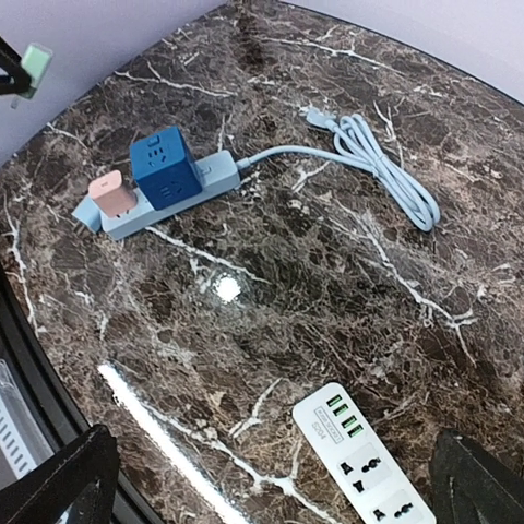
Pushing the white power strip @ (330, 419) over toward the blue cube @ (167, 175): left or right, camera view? left
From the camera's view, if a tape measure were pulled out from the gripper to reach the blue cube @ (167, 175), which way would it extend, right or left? left
